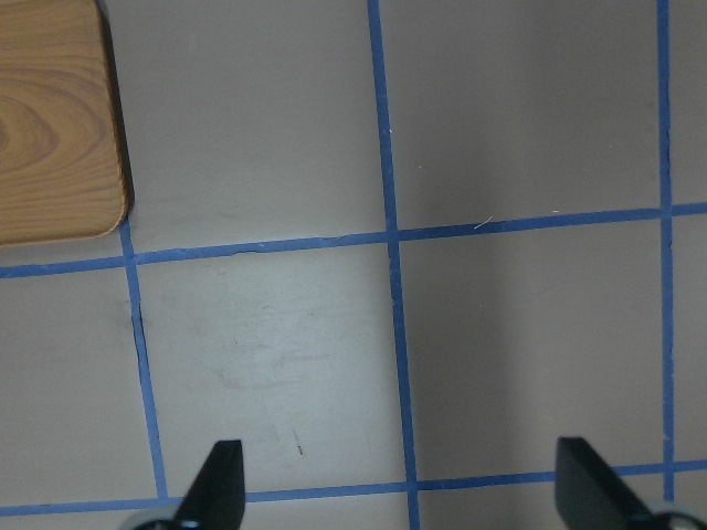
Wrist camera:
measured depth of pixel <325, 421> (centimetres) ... 48.4
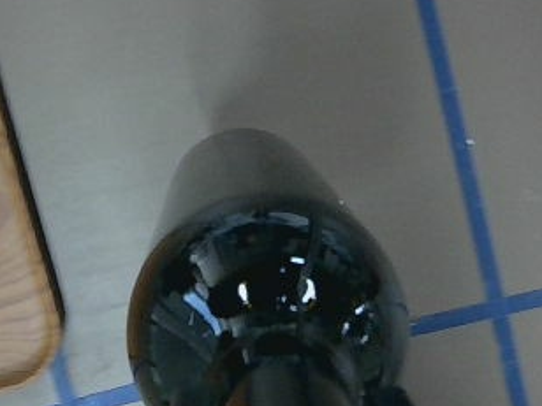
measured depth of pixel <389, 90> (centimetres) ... 44.3
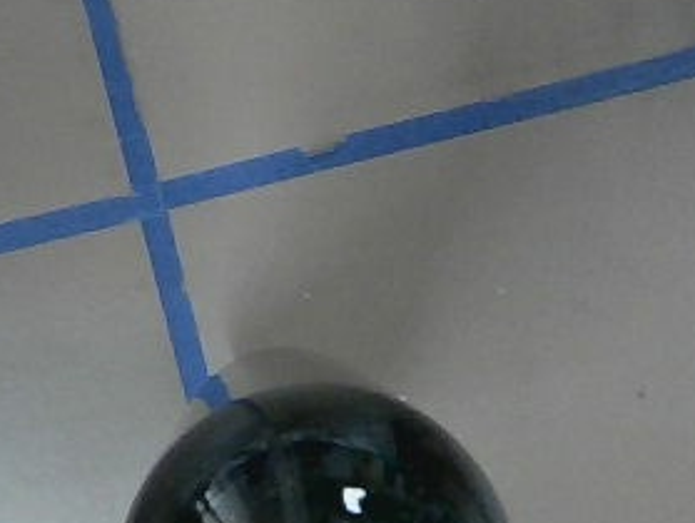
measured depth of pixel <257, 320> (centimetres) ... 40.2
